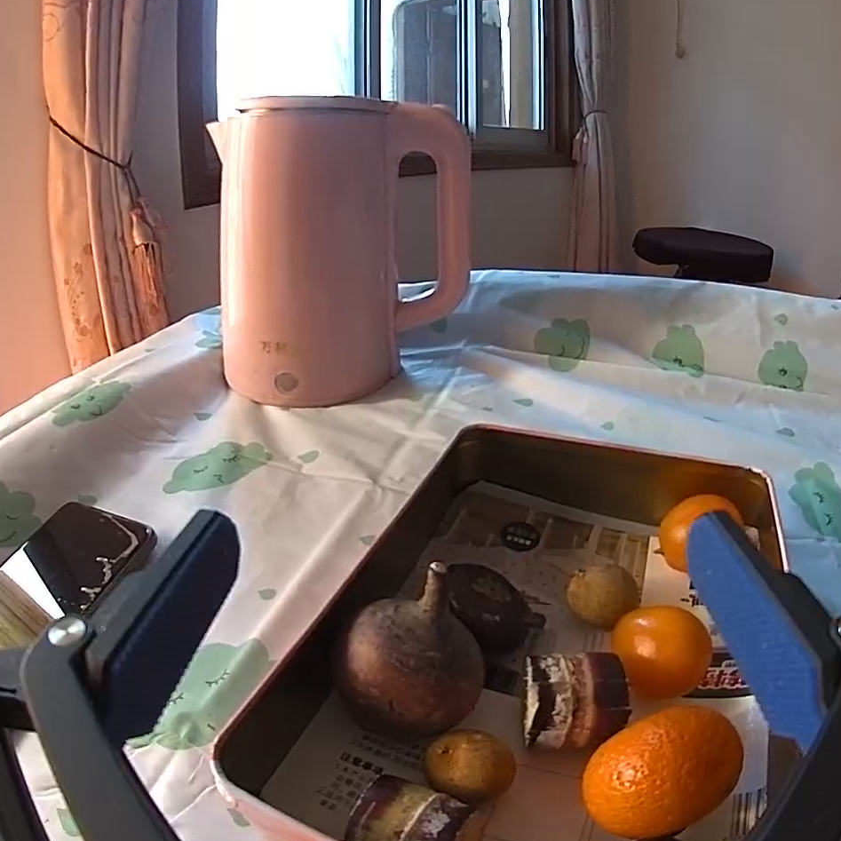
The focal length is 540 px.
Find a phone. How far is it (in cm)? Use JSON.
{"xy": [83, 548], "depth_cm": 20.9}
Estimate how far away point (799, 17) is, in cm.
173.0
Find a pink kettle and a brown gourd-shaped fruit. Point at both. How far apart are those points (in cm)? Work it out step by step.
Pink kettle: pixel (310, 311), depth: about 35.7 cm
Brown gourd-shaped fruit: pixel (409, 671), depth: about 13.7 cm
Offset in the image plane: about 15.0 cm
Depth offset = 35.7 - 13.7 = 22.0 cm
Straight-line distance = sqrt(offset in the image plane^2 + depth offset^2) = sqrt(15.0^2 + 22.0^2) = 26.6 cm
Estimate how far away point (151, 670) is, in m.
0.066
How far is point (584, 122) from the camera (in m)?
2.196
